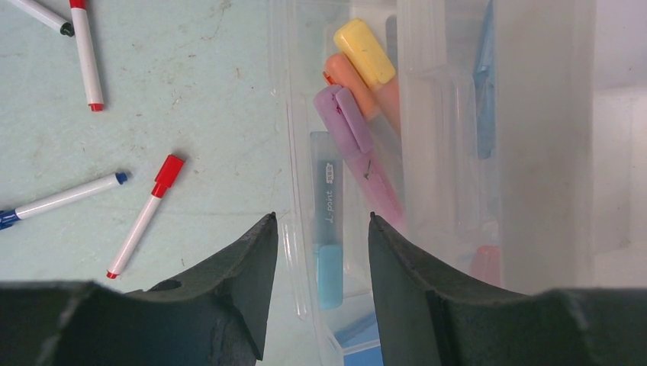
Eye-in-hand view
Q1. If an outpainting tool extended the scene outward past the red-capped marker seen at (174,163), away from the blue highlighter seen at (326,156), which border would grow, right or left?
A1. left

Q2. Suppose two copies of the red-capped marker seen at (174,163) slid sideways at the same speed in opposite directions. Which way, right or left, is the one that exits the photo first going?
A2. left

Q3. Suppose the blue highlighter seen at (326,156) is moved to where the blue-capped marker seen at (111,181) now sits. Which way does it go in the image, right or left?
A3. left

